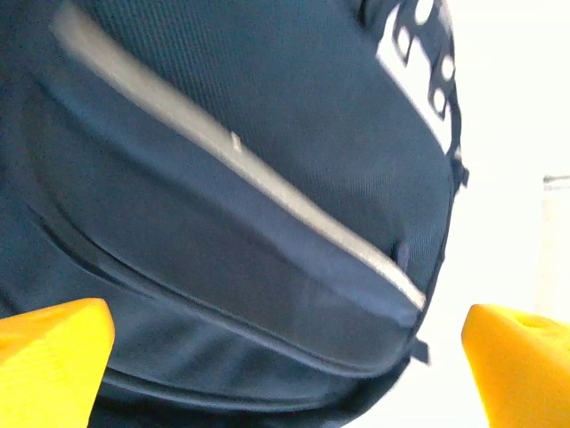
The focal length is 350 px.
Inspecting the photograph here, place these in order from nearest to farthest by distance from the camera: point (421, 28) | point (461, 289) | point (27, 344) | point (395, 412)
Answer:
point (27, 344), point (421, 28), point (395, 412), point (461, 289)

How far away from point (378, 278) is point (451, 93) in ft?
0.625

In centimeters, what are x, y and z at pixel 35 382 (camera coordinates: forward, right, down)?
(6.8, -4.9, 3.4)

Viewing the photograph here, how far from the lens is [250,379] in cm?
16.5

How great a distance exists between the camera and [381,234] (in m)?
0.199

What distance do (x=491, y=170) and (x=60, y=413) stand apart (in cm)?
63.1

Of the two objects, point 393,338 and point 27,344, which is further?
point 393,338

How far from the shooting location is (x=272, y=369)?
168mm

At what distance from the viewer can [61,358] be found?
0.075 meters

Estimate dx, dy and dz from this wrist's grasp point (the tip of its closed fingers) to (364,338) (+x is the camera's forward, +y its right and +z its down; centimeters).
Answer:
(9.3, 4.3, 3.9)

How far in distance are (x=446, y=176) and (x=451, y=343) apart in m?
0.312

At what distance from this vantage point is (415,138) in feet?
0.717

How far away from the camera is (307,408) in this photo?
7.48 inches

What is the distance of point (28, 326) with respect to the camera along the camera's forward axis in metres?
0.075

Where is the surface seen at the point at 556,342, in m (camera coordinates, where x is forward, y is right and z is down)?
(0.069, 0.055, 0.026)

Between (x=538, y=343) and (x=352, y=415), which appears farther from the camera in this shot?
(x=352, y=415)

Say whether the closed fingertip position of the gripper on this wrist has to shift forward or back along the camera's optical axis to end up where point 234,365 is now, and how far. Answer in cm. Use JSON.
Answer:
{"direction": "forward", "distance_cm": 6.4}

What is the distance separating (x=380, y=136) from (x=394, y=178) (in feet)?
0.088

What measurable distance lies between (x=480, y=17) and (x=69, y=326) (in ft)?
1.974

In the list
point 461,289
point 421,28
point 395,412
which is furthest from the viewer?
point 461,289

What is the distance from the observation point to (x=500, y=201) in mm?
582

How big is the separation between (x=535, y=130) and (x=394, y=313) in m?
0.639

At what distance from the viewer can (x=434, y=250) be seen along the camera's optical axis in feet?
0.765

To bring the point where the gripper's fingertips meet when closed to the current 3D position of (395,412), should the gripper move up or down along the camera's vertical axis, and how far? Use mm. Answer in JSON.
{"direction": "down", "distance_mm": 187}

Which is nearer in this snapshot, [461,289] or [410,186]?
[410,186]

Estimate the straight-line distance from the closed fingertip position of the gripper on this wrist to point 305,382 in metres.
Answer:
0.104

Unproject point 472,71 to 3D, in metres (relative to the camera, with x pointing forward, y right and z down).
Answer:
(0.534, 0.292, -0.217)
